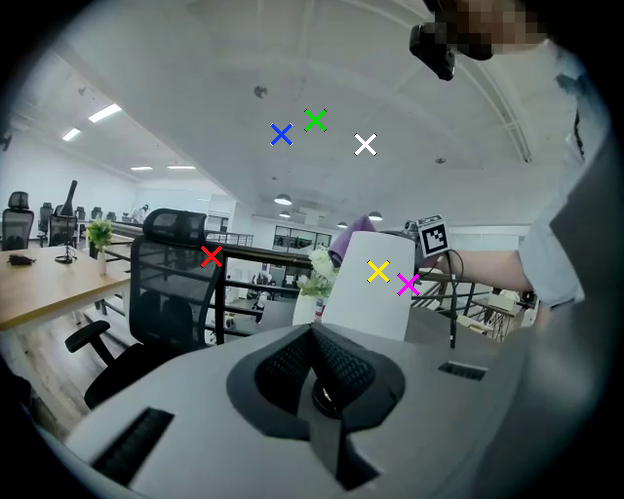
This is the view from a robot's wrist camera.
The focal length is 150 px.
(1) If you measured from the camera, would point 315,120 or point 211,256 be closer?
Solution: point 211,256
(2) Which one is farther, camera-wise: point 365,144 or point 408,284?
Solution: point 365,144
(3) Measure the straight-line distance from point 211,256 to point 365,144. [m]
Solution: 3.63 m
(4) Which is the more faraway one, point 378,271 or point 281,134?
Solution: point 281,134
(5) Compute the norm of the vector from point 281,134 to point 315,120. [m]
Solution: 0.85 m
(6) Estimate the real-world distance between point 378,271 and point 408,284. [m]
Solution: 0.06 m
